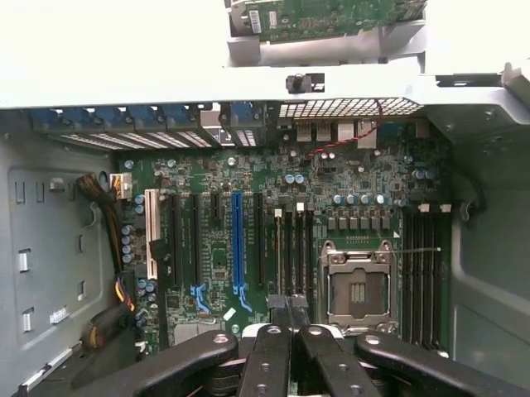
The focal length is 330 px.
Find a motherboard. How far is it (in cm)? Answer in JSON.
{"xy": [228, 227], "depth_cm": 32.0}
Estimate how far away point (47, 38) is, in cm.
32.5
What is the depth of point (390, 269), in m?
0.317
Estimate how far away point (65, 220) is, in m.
0.246
